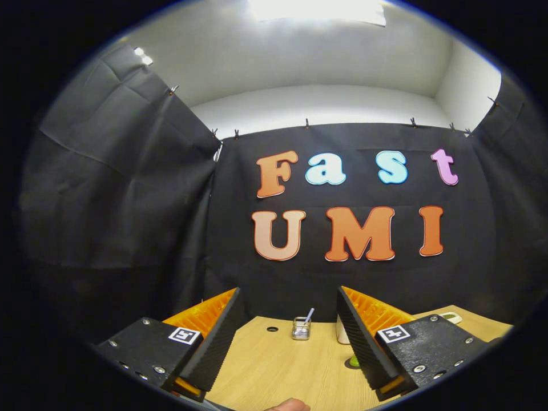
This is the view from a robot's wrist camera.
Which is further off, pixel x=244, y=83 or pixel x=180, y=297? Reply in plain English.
Pixel x=244, y=83 is deeper.
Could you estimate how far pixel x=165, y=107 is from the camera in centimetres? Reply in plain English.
Pixel x=165, y=107 sits about 70.5 cm away.
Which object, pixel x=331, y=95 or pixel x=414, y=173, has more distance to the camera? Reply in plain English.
My answer is pixel x=331, y=95.
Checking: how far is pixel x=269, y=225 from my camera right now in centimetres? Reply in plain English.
98.0 cm.
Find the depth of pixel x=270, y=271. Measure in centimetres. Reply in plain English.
Maybe 89.5 cm.
